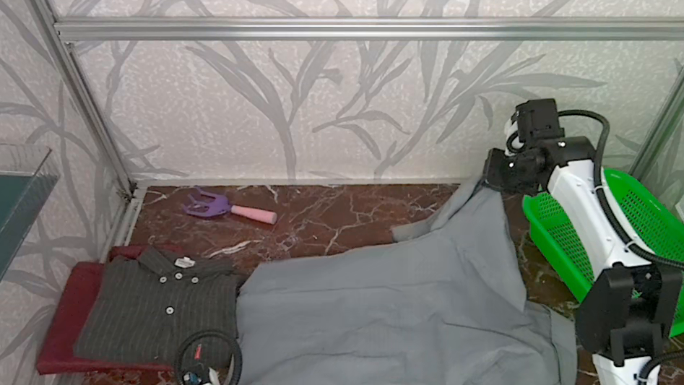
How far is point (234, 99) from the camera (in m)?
1.117
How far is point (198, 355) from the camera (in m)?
0.919
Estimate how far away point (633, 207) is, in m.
1.130
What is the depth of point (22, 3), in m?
0.908
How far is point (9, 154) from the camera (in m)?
0.888
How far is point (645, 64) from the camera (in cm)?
106.1
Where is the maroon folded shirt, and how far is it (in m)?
(73, 299), 1.021 m
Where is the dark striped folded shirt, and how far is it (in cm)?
(153, 304), 96.7 cm
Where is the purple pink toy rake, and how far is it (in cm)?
(209, 205), 121.3 cm
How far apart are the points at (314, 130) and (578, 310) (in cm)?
70.6
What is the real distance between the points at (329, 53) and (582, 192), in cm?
56.6
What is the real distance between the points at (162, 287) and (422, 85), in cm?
65.3
